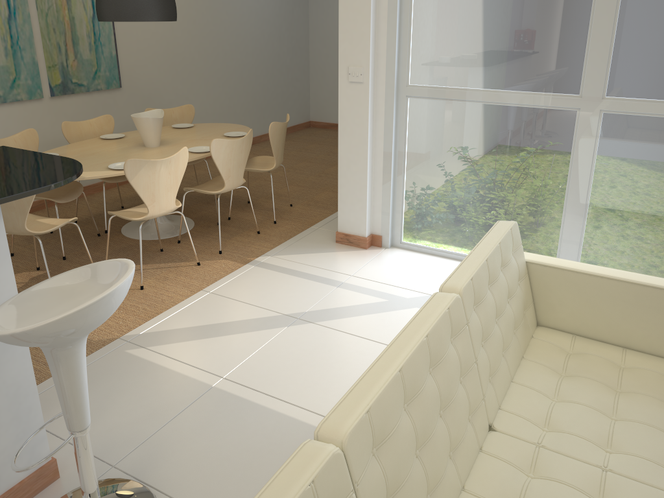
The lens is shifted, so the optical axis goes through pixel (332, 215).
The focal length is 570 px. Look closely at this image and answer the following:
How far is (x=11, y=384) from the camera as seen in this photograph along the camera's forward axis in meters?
2.07

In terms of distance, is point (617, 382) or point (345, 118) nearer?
point (617, 382)

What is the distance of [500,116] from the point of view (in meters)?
3.89

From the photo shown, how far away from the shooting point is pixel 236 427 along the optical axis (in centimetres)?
259

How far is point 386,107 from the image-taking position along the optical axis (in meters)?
4.21

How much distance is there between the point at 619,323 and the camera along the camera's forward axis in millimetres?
2383

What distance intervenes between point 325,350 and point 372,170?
5.52 ft

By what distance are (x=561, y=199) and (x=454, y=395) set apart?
2523 millimetres

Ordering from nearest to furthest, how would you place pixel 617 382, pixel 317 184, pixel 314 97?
pixel 617 382, pixel 317 184, pixel 314 97

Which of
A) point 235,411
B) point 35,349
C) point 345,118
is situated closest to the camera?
point 235,411

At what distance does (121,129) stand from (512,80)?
4170 millimetres

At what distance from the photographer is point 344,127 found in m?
4.33

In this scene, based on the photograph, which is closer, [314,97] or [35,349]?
[35,349]

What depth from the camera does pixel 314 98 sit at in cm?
926

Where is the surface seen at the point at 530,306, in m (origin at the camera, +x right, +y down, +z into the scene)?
(0.87, 0.40, 2.50)

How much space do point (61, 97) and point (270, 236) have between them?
2516mm

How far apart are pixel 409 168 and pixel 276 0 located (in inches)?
190

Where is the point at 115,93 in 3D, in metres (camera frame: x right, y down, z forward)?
(-2.26, -1.27, 6.00)

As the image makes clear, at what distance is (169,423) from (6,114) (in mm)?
3696

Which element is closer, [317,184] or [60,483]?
[60,483]

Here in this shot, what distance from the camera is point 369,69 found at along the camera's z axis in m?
4.09

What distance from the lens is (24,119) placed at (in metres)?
5.19

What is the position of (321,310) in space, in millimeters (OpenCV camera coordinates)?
(-63, 598, 3608)
